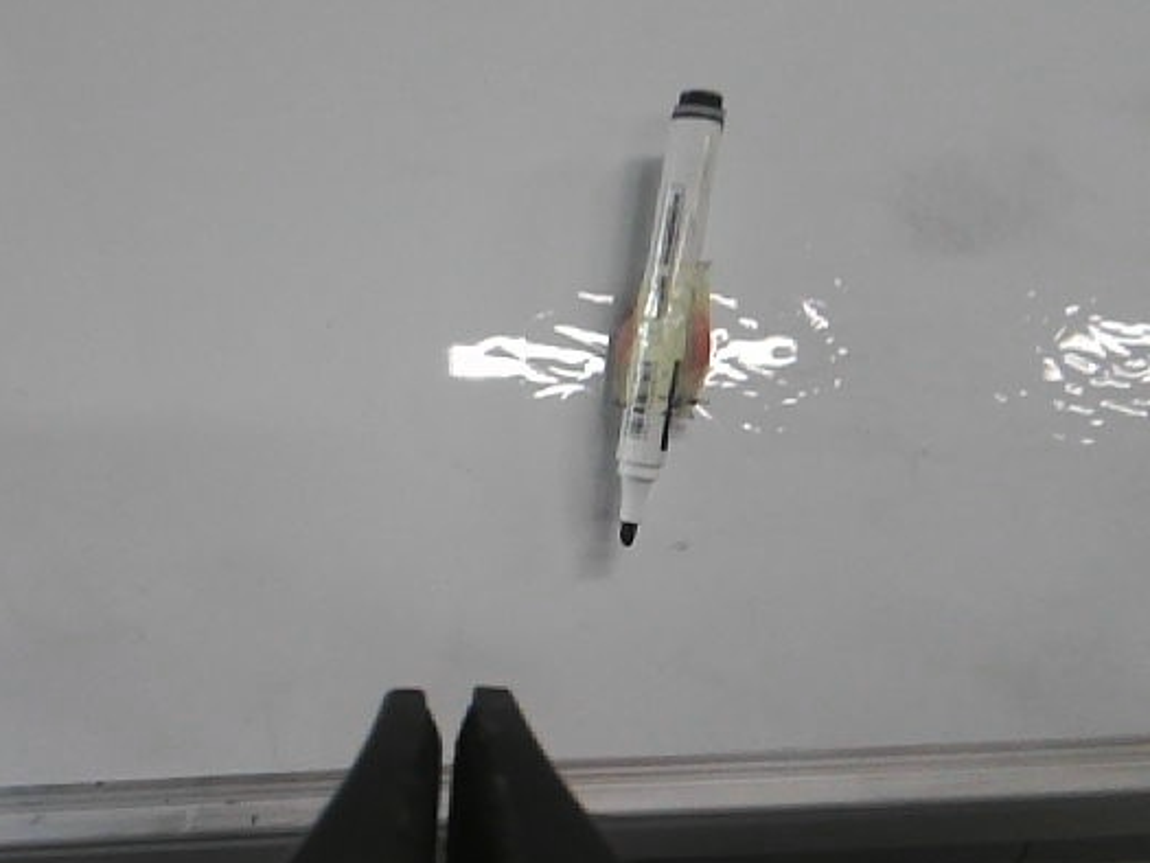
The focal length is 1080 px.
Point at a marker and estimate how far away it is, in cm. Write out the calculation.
Location: (664, 366)
Opposite edges: (657, 476), (681, 95)
Apparent span = √((681 − 657)² + (476 − 95)²) = 382 px
Physical span ≈ 11.1 cm
Distance from the camera = focal length × physical span / apparent span = 1080 × 11.1 / 382 = 31.4 cm
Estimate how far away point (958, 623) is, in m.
0.35
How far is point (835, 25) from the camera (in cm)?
33.8
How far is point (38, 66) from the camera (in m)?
0.32
